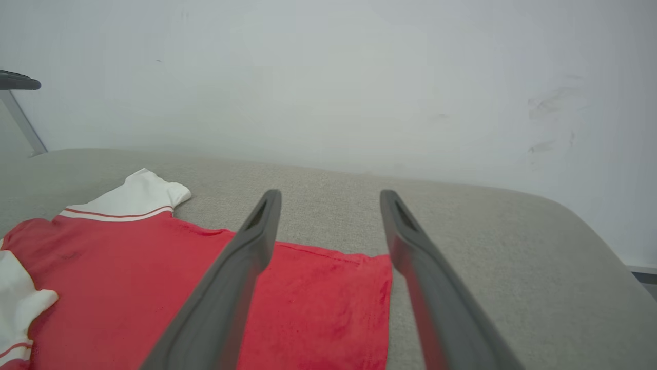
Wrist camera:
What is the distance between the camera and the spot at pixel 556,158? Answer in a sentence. The estimated depth of the spot at pixel 556,158 from the camera is 504 mm.
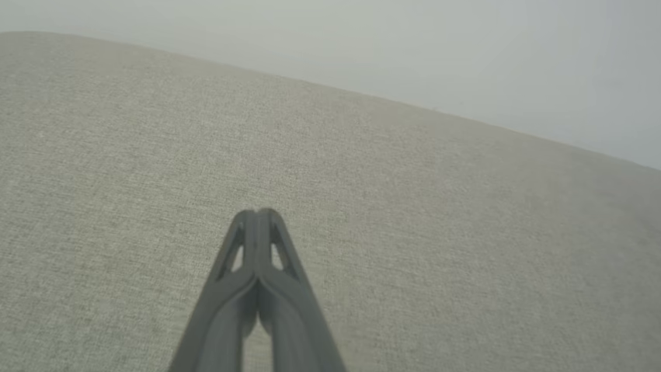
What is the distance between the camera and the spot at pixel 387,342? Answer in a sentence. The estimated depth of the spot at pixel 387,342 from the camera is 209 mm.
